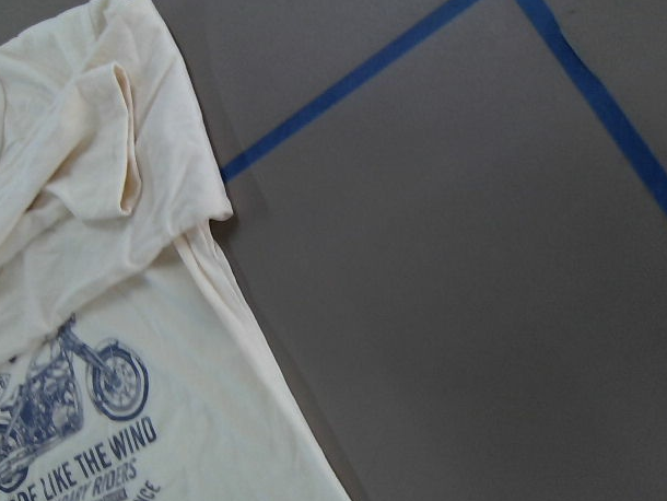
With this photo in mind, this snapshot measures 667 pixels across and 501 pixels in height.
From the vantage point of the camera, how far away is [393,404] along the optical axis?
269 millimetres

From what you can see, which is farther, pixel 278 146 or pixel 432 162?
pixel 278 146

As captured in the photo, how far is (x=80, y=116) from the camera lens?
0.326 metres

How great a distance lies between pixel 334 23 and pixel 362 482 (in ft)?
0.836

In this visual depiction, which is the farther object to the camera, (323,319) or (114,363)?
(114,363)

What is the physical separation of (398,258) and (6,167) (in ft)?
0.991

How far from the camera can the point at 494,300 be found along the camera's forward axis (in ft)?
0.827

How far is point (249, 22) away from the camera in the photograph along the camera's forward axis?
1.002 ft

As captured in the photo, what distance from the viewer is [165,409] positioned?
1.044 ft

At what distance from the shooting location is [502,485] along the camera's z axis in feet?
0.818

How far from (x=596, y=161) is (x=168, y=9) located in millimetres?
274

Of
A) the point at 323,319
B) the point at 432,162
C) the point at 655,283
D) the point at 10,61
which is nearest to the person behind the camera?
the point at 655,283

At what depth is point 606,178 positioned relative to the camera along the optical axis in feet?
0.773

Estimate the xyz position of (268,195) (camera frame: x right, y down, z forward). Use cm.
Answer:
(-3.9, -3.3, 29.9)

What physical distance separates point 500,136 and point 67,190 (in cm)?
27.0

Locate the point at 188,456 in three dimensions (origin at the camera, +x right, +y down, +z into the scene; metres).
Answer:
(-0.089, 0.127, 0.311)

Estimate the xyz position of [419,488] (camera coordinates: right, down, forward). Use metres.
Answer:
(0.045, 0.124, 0.264)

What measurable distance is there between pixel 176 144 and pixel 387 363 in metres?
0.177

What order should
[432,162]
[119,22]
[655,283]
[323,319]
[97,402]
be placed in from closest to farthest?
[655,283], [432,162], [323,319], [119,22], [97,402]

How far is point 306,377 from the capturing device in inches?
11.32

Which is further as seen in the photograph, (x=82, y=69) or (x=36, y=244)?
(x=36, y=244)

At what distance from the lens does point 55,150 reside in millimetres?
334

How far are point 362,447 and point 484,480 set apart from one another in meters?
0.064
